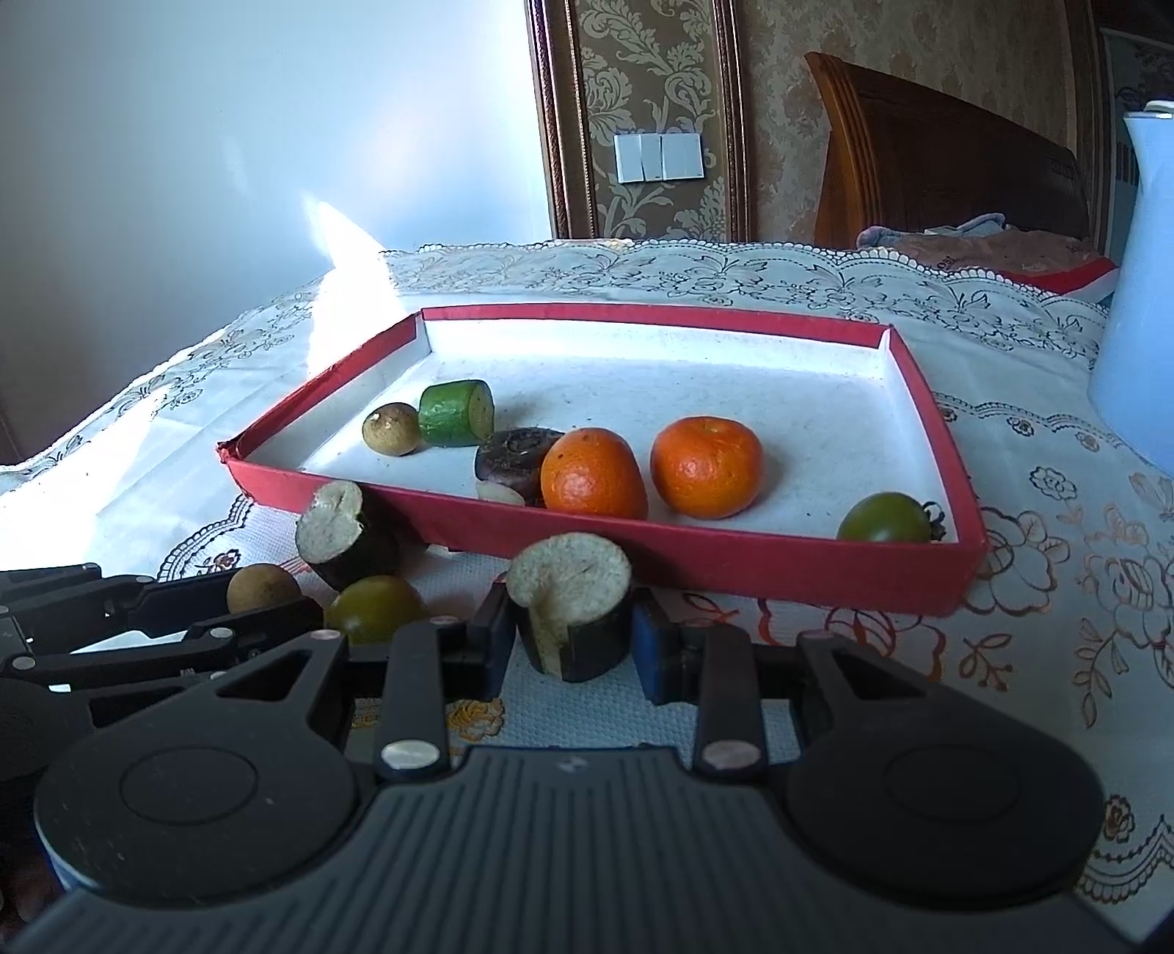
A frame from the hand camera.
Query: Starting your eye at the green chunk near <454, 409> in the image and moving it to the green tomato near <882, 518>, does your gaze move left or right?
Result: right
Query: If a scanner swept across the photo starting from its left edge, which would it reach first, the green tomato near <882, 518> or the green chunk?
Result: the green chunk
